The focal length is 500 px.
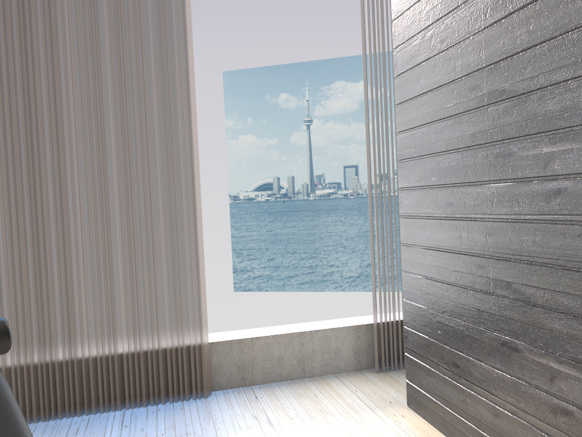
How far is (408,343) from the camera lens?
230 centimetres

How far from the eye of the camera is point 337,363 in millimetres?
2827

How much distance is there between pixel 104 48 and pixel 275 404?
1911mm

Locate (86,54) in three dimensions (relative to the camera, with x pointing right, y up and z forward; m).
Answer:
(-0.96, 0.77, 2.38)

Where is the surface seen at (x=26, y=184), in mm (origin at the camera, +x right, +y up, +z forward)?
(-1218, 156, 2325)

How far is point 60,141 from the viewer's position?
2361 millimetres

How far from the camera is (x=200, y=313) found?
2545mm

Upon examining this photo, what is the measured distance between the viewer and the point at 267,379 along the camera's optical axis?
2723 mm

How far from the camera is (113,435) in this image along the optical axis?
7.18 ft

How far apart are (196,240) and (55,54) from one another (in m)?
1.09

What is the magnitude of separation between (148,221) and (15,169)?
63cm

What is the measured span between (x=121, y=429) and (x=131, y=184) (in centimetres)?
112

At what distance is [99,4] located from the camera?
241 cm

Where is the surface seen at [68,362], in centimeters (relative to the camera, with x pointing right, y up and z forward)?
(-105, -68, 239)

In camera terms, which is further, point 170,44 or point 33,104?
point 170,44

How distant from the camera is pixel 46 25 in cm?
234

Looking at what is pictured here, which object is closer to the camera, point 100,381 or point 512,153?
point 512,153

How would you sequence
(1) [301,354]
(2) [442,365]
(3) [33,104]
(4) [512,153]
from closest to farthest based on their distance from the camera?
(4) [512,153], (2) [442,365], (3) [33,104], (1) [301,354]

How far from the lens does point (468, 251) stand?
182cm

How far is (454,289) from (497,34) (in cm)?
91

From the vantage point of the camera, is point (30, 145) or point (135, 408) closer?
point (30, 145)

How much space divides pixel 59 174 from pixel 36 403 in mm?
1072

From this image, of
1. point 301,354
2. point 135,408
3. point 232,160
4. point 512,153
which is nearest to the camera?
point 512,153
